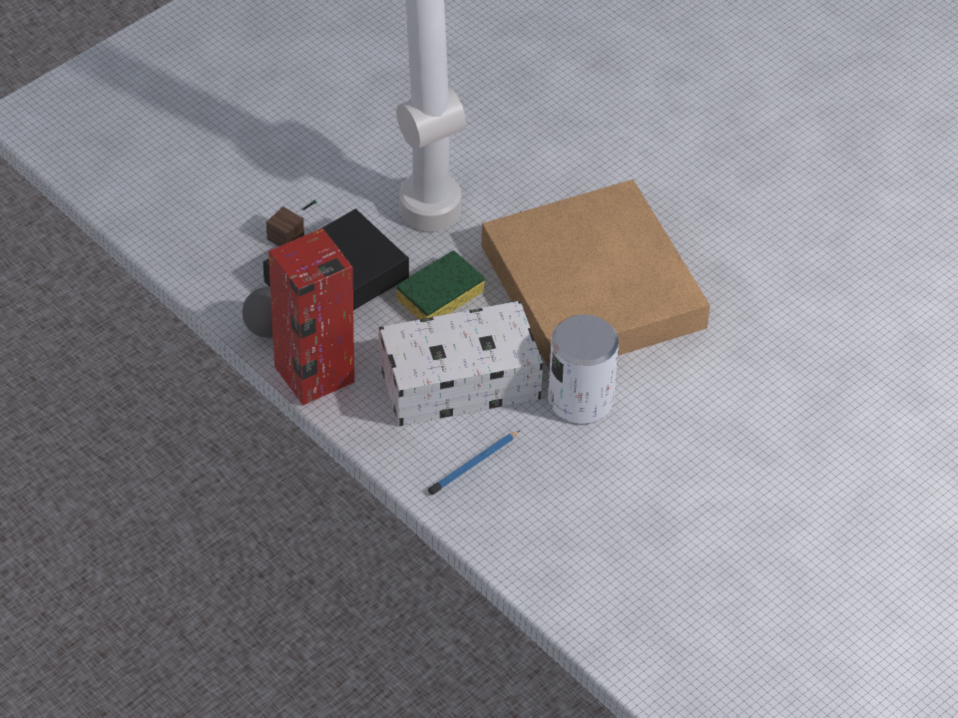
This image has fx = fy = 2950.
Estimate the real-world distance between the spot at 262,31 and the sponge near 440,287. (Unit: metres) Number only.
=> 0.50
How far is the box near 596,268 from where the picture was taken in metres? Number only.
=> 3.40
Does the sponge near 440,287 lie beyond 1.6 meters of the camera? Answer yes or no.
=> Yes
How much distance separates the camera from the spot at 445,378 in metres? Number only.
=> 3.26
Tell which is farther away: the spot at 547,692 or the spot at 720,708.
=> spot at 547,692
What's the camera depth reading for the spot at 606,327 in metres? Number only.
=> 3.25
